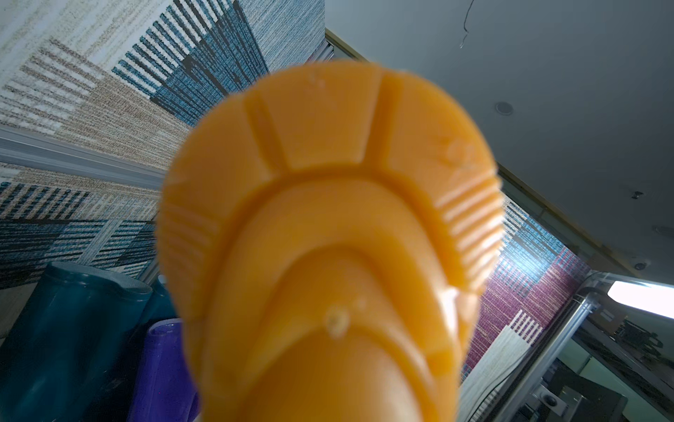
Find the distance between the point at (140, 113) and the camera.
398 mm.

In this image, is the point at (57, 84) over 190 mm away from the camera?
Yes.

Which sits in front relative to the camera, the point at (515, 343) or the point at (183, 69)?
The point at (183, 69).

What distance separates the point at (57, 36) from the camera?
257 mm.

